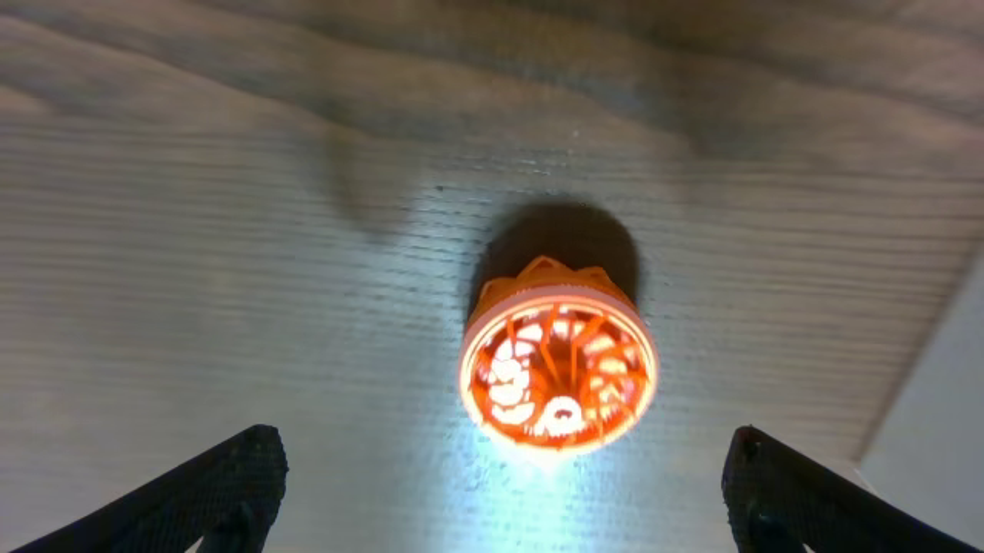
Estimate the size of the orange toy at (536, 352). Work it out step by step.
Real size: about 4.8 cm
Opposite edges: (465, 338), (657, 377)
Size in pixels = sqrt((657 - 465)^2 + (377 - 338)^2) = 196 px
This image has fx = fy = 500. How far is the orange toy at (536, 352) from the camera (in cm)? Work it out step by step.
Distance from the camera = focal length * real size / size in pixels = 500 * 4.8 / 196 = 12.2 cm
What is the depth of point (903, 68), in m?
0.114
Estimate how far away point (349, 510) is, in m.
0.178
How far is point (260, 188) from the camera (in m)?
0.127
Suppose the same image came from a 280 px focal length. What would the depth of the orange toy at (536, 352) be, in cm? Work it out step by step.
Distance from the camera = focal length * real size / size in pixels = 280 * 4.8 / 196 = 6.9 cm
